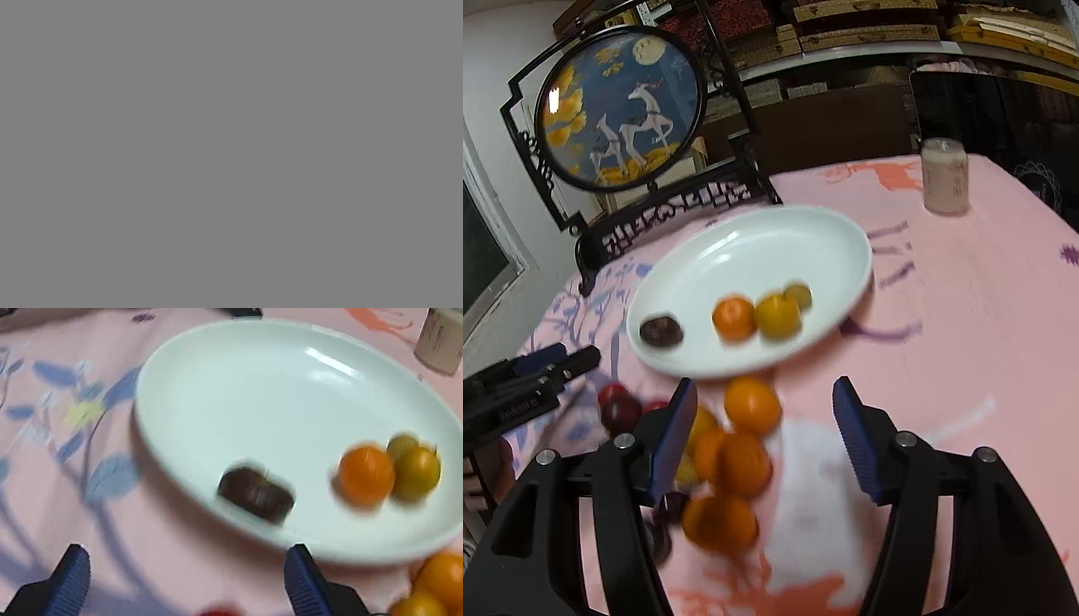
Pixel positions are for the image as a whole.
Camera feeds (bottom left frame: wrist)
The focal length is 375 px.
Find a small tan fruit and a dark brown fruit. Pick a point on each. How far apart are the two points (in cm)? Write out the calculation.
Small tan fruit: at (401, 445), depth ≈ 22.5 cm
Dark brown fruit: at (256, 489), depth ≈ 18.5 cm
Offset in the image plane ≈ 11.4 cm
Depth offset = 22.5 - 18.5 = 4.0 cm
Distance = √(offset in the image plane² + depth offset²) = √(11.4² + 4.0²) = 12.1 cm
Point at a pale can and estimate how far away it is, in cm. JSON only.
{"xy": [444, 341], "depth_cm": 35.8}
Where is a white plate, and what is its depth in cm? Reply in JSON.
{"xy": [263, 384], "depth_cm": 30.7}
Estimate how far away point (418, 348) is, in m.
0.399
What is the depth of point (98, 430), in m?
0.252
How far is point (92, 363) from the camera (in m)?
0.323
